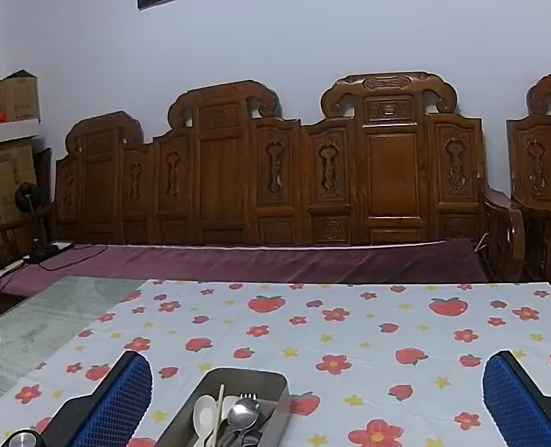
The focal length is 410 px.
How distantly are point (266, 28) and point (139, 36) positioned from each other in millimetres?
659

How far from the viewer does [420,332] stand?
683 mm

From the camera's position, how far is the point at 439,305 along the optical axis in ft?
2.517

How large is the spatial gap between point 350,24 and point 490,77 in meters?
0.585

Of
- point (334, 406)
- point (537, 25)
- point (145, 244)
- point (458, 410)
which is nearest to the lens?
point (458, 410)

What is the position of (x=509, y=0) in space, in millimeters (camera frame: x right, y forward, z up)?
(881, 1236, 888)

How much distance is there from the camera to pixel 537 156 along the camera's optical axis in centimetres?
129.8

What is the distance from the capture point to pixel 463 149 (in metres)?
1.395

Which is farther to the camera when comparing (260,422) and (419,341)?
(419,341)

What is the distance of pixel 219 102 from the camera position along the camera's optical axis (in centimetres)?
169.9

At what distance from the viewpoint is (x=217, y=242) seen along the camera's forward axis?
1726 mm

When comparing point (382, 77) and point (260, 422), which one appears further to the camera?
point (382, 77)

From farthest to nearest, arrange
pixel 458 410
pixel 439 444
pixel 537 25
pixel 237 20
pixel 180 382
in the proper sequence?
pixel 237 20, pixel 537 25, pixel 180 382, pixel 458 410, pixel 439 444

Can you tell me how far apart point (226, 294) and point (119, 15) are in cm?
163.2

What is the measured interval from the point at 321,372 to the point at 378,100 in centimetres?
117.0

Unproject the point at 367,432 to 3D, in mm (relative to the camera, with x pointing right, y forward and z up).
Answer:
(114, 468, -268)

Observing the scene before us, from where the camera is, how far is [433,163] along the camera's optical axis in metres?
1.433

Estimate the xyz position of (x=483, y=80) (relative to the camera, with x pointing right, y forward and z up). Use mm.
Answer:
(779, 1356, 557)

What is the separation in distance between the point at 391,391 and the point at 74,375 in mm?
557

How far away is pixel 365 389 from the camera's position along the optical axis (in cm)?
55.6

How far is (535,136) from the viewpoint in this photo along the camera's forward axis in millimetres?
1297

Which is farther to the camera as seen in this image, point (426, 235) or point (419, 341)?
point (426, 235)

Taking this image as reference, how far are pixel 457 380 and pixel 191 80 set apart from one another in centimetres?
163.0
